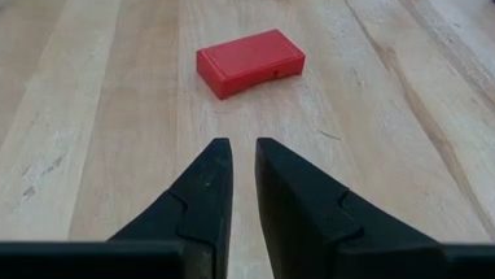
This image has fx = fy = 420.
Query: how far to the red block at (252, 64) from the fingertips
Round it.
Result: 6 inches
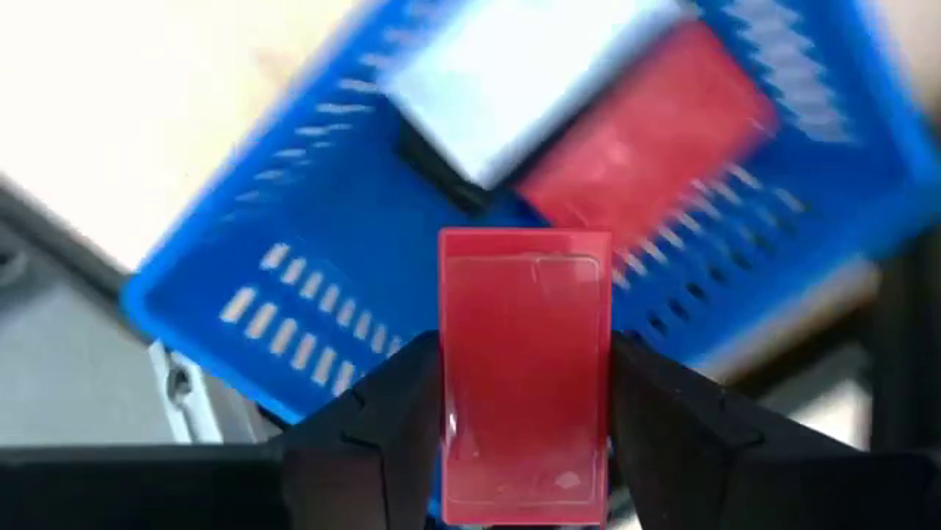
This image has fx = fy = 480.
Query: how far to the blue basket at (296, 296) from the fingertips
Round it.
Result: 3 inches
